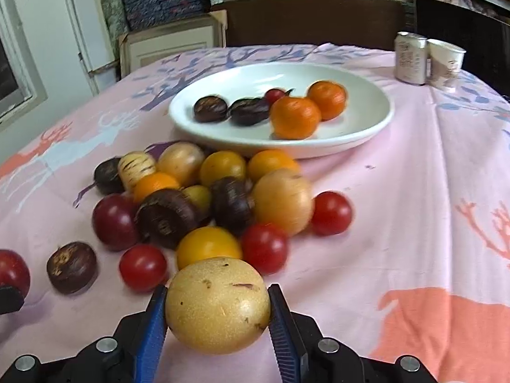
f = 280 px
<question>If the drink can @ x=409, y=45 is nudged a bit to the left in the camera view, does the horizontal gap between it and the pale yellow fruit @ x=218, y=304 shrink?
A) yes B) no</question>
<answer>A</answer>
<question>If a laser pointer held at the drink can @ x=409, y=45 put its dot on the pale yellow fruit @ x=218, y=304, in which direction across the image was it shining, left or right?
A) left B) right</question>
<answer>A</answer>
<question>Would swinging the camera right bring the soft pink deer cloth @ x=458, y=265 closer to the middle of the image?
A) yes B) no</question>
<answer>A</answer>
<question>With 12 o'clock as straight ahead, which is closer to the direction of the white oval plate @ x=368, y=111 for a viewer at the camera looking where it looks: 3 o'clock or 9 o'clock?
A) 9 o'clock B) 3 o'clock</question>
<answer>B</answer>
<question>If you faced the camera, which of your ears, right or left, would be nearer to the soft pink deer cloth @ x=458, y=265?
A) right B) left</question>
<answer>B</answer>
